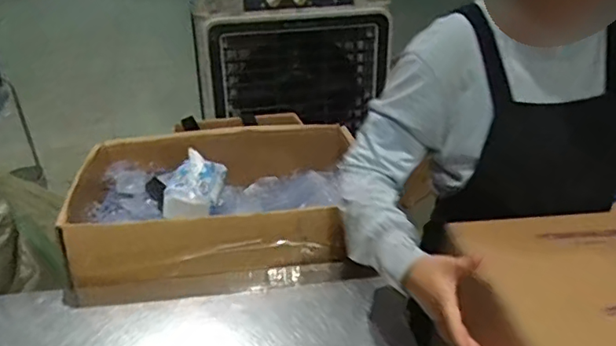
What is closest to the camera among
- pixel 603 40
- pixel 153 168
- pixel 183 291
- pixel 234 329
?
pixel 603 40

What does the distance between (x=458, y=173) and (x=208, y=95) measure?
4.155ft

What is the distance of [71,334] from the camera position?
0.792 meters

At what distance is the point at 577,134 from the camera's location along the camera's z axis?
0.793 metres

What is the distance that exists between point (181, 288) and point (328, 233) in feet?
0.880

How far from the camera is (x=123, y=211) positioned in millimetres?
1051

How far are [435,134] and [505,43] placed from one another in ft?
0.501

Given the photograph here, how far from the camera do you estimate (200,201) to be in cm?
101.2

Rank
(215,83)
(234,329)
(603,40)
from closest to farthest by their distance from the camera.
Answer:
(603,40), (234,329), (215,83)

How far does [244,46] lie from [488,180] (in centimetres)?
112.5

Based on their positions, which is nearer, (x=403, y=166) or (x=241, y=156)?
(x=403, y=166)

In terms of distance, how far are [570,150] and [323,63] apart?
1.140 meters

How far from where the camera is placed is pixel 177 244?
2.976ft

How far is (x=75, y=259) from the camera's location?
0.880 metres

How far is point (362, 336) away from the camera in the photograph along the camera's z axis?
779 mm

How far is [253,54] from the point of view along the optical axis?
178.6cm

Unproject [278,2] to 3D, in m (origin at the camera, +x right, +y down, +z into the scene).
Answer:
(-0.091, -0.527, 1.712)

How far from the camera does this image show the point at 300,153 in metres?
1.256

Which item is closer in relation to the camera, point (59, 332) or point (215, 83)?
point (59, 332)

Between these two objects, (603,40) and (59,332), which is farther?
(59,332)

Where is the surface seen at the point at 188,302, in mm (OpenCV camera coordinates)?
(-180, 195, 833)

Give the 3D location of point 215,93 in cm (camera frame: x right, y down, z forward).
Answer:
(-31.0, -26.8, 185.7)

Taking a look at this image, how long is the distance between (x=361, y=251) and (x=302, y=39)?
3.788 feet
